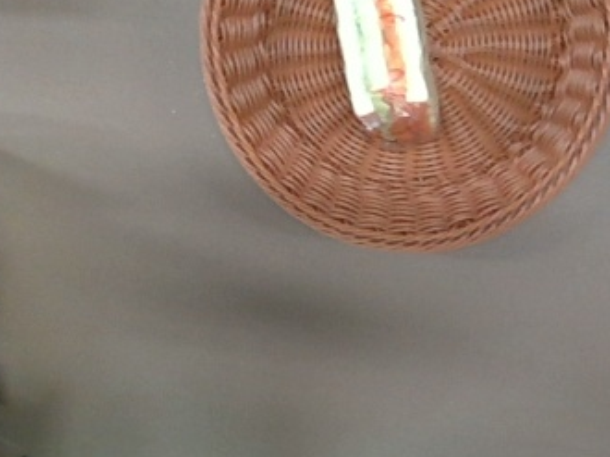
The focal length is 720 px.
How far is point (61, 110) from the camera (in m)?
0.583
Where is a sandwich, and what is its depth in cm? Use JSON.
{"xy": [385, 32], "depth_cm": 44.4}
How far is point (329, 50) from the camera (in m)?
0.542
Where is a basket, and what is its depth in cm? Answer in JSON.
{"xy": [507, 143], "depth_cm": 54.9}
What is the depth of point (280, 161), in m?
0.547
